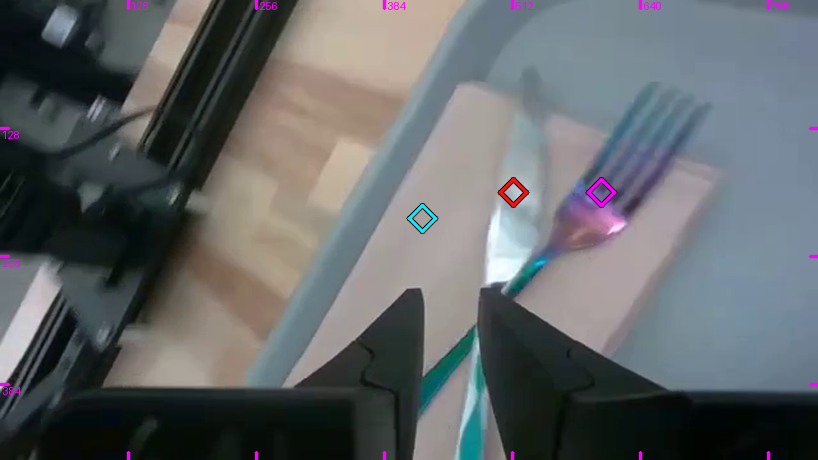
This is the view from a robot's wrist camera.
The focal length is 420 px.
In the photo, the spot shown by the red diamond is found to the right of the gripper.
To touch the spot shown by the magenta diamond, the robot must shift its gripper 6.9 centimeters right, 1.1 centimeters up and 7.1 centimeters forward.
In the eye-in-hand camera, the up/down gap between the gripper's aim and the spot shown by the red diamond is 0.6 centimeters up.
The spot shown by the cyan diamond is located 10.2 centimeters from the end effector's fingertips.
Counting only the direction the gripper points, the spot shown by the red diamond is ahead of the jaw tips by 9.1 centimeters.
